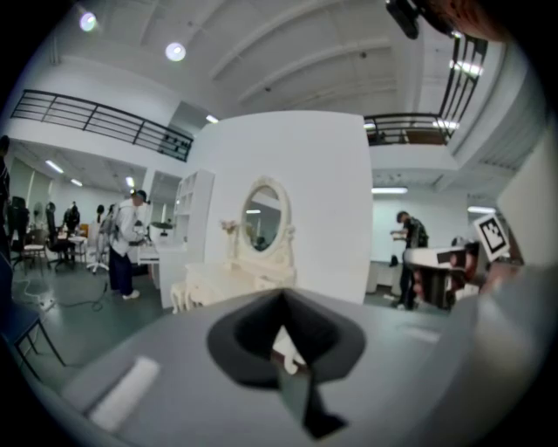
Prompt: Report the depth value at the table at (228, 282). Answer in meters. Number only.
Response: 0.798

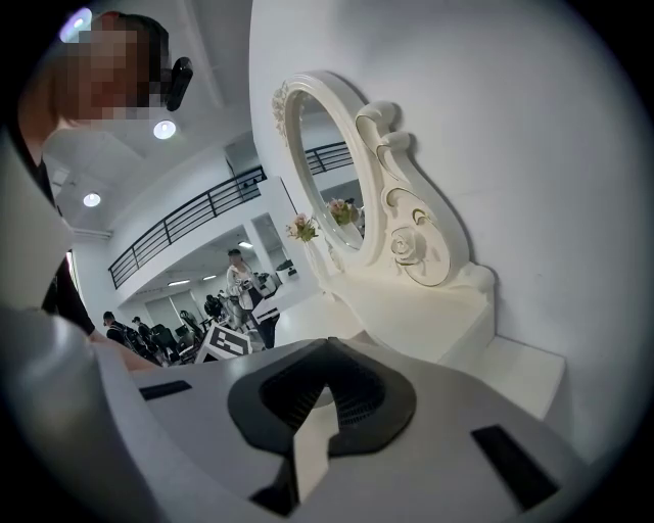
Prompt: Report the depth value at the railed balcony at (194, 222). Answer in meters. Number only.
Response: 3.036

